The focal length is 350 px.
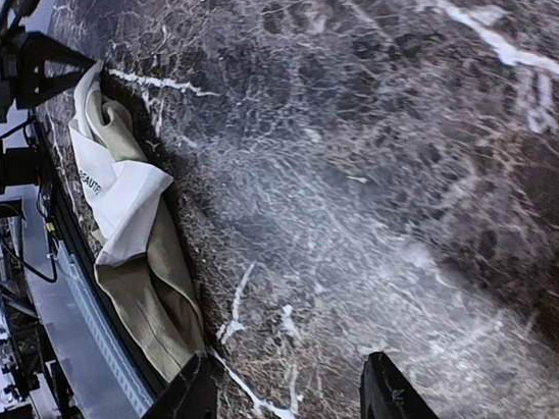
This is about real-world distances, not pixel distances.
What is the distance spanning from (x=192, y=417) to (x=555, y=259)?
12.1 centimetres

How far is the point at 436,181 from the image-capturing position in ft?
0.395

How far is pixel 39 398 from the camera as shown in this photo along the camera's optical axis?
76.9cm

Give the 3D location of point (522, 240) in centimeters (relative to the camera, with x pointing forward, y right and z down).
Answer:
(10.1, 8.5, 1.1)

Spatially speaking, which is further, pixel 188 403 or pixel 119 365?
pixel 119 365

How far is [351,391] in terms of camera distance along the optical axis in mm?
155

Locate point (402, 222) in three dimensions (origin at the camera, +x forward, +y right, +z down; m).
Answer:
(0.131, 0.048, 0.005)

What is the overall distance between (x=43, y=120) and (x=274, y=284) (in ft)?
1.778

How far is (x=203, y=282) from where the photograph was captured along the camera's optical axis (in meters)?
0.219

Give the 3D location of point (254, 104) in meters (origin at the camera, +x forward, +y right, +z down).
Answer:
(0.174, -0.013, -0.054)

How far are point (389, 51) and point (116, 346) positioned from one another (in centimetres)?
38.2

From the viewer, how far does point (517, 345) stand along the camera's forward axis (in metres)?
0.103

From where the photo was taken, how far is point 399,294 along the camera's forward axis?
135mm

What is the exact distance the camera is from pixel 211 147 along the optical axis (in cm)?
19.9

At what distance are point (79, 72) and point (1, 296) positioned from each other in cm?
359.7

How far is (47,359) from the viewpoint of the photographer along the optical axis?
0.717m

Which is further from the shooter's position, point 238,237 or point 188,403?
point 238,237

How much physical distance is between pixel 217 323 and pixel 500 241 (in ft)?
0.565

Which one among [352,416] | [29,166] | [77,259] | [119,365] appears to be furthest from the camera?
[29,166]

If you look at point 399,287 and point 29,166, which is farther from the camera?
point 29,166

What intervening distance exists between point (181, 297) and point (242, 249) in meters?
0.067

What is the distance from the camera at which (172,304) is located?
0.226m

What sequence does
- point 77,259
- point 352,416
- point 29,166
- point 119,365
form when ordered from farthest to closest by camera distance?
point 29,166, point 77,259, point 119,365, point 352,416
